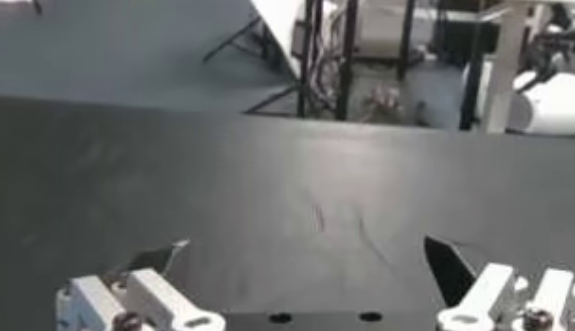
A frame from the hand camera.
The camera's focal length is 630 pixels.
Operator: Can you see whether the spot at (377, 184) or the spot at (574, 34) is farther from the camera? Format: JSON
Robot: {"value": "spot at (574, 34)"}
Operator: please estimate depth for the spot at (286, 161)
Give it in meters. Format: JSON
Robot: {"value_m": 0.52}
Operator: From this vantage point, how far off is the spot at (271, 2) (meters)? Format: JSON
Robot: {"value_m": 3.08}
Operator: depth check: the spot at (422, 292) beyond the spot at (551, 46)? Format: JSON
Robot: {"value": false}
